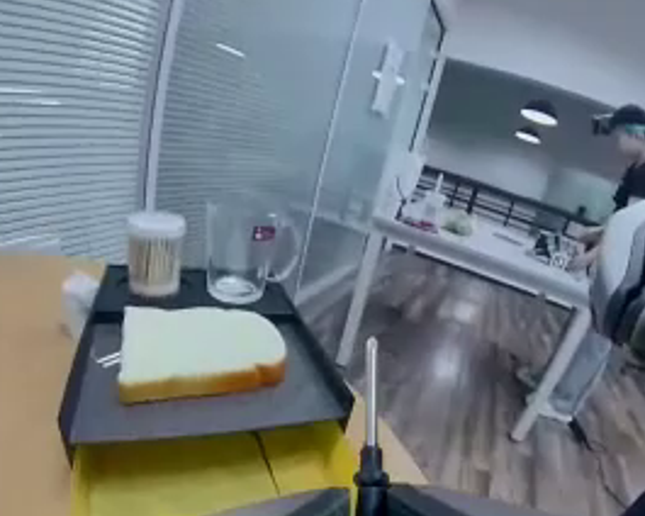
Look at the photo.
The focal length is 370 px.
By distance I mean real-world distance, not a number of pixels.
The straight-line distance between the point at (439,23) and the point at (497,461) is 3.4 m.
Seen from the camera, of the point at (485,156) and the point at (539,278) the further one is the point at (485,156).
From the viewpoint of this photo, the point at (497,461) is 1.2 m away.
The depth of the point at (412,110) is 3.0 m.
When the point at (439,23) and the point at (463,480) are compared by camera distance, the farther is the point at (439,23).
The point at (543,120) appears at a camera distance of 3.7 m.
